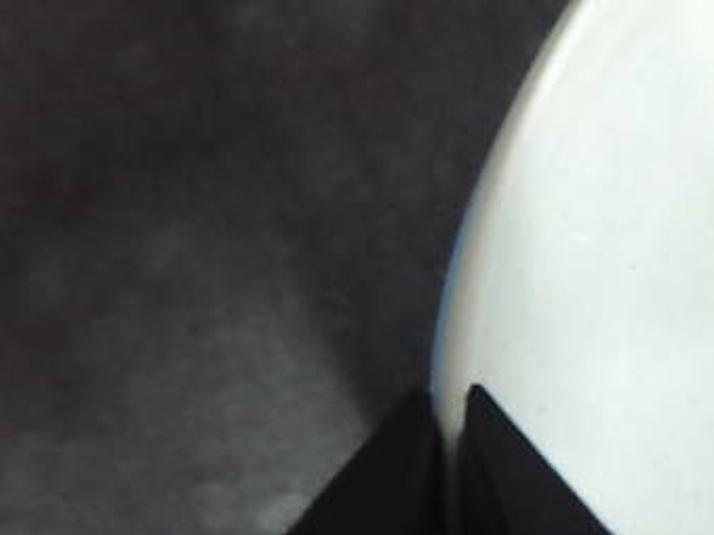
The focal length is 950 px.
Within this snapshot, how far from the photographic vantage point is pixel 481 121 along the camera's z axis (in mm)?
185

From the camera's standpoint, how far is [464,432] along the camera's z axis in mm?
111

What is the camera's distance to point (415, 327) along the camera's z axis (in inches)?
7.20

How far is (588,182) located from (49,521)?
0.351ft

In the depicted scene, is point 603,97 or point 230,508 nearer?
point 603,97

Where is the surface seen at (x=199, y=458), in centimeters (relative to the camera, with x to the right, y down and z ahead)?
(-2.7, 3.3, 17.5)

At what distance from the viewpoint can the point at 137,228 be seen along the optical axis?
0.173 metres

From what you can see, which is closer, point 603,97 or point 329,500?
point 329,500

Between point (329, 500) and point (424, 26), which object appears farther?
point (424, 26)

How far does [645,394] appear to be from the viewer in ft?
0.468

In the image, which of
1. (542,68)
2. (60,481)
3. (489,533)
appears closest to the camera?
(489,533)

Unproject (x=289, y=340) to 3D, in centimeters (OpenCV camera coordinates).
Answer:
(-1.2, 1.3, 17.8)

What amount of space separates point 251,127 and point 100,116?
26 mm

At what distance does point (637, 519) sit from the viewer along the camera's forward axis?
0.144 metres

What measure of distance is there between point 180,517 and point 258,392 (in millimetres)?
24

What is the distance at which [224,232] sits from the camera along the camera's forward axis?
0.176 m

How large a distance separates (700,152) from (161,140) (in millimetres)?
93

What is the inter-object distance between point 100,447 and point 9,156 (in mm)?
52

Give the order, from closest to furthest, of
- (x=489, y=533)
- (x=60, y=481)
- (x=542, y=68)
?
(x=489, y=533)
(x=542, y=68)
(x=60, y=481)

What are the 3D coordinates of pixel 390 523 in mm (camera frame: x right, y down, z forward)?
(3, 24, 91)

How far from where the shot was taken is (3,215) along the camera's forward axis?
169 millimetres

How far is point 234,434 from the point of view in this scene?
0.579 ft
